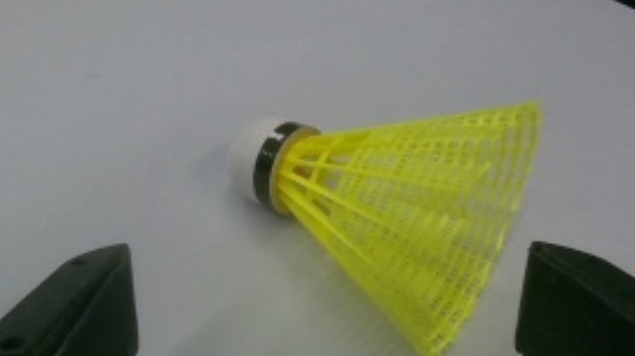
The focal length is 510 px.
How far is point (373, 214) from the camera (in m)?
0.12
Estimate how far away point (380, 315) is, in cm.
14.3
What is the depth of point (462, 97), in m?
0.21
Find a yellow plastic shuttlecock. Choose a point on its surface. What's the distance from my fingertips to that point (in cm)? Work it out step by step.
Where the fingertips would meet: pixel (321, 275), depth ≈ 11.4 cm
Yellow plastic shuttlecock: pixel (401, 190), depth ≈ 11.1 cm
Forward = object depth - fingertip depth = 11.1 - 11.4 = -0.3 cm
Right of the fingertips ≈ 1.7 cm
Down from the fingertips ≈ -1.9 cm
Straight-line distance = √(forward² + right² + down²) = √((-0.3)² + 1.7² + (-1.9)²) = 2.6 cm
